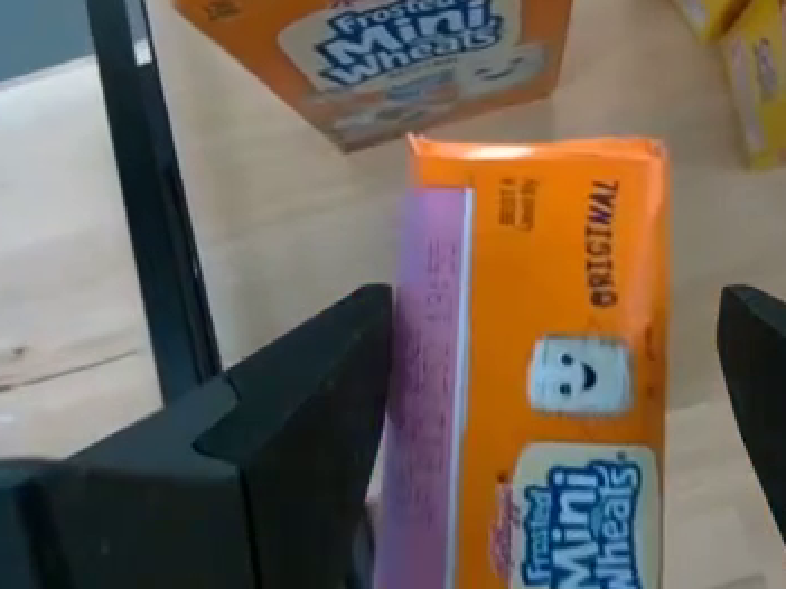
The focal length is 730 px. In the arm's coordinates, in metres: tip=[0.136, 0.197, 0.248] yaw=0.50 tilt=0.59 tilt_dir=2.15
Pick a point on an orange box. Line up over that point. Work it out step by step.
Orange box: at (536, 390)
Where the gripper would land: (566, 320)
Gap right in the picture ≈ -0.004 m
Gap up in the picture ≈ -0.010 m
Picture right, in the arm's axes = (cos(yaw), sin(yaw)) = (cos(0.50), sin(0.50)) = (0.878, 0.479)
Picture up, in the arm's axes = (-sin(yaw), cos(yaw)) = (-0.479, 0.878)
Move = gap right × picture right + gap up × picture up = -0.004 × (0.878, 0.479) + (-0.010) × (-0.479, 0.878) = (0.001, -0.011) m
New position = tip + move = (0.136, 0.197) + (0.001, -0.011) = (0.137, 0.186) m
Length of the move = √(0.001² + (-0.011)²) = 0.011 m
Lined up already (within 0.02 m)? 0.011 < 0.02, so yes
